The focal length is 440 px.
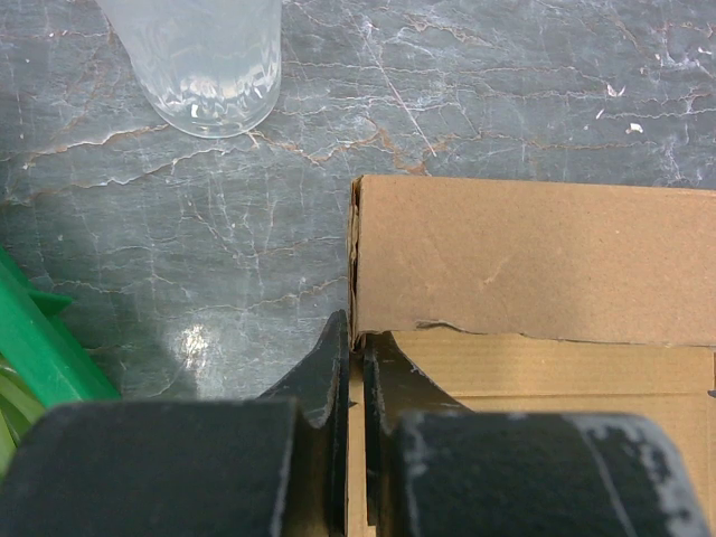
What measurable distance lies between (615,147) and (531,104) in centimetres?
5.4

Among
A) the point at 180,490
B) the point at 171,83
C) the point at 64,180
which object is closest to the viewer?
the point at 180,490

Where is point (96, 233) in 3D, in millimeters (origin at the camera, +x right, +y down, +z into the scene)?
(-120, -16, 194)

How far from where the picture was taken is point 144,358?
18.8 cm

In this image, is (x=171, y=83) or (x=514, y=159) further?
(x=514, y=159)

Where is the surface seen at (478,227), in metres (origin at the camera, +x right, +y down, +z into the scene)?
(0.030, -0.011, 0.116)

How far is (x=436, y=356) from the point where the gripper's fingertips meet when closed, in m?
0.064

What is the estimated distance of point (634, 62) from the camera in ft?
0.842

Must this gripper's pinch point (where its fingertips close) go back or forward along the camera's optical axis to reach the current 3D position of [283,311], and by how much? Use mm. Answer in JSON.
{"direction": "forward", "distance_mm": 52}

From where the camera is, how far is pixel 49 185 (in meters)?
0.195

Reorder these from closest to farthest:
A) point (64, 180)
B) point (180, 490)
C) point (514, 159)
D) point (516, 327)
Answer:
1. point (180, 490)
2. point (516, 327)
3. point (64, 180)
4. point (514, 159)

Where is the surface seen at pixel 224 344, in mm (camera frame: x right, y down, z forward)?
(-62, 33, 194)

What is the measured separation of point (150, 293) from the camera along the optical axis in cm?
19.3

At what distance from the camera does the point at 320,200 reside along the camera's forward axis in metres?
0.212

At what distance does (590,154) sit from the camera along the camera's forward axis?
240 mm

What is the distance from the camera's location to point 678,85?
0.258m

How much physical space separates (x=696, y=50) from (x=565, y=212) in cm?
23.9

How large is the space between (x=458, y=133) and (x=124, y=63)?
0.554ft

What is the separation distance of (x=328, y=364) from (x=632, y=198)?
0.312ft

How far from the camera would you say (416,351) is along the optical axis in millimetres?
199

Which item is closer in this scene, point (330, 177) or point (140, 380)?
point (140, 380)

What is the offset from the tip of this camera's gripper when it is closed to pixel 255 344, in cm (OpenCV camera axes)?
(-4.7, 1.4, 4.7)

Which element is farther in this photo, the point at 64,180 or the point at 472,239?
the point at 64,180

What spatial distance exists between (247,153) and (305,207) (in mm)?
38

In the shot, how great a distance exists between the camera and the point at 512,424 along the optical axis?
33 millimetres

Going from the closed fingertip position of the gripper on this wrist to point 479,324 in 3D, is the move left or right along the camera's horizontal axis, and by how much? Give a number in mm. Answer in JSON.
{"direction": "right", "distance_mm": 29}

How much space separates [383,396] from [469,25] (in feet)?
0.771
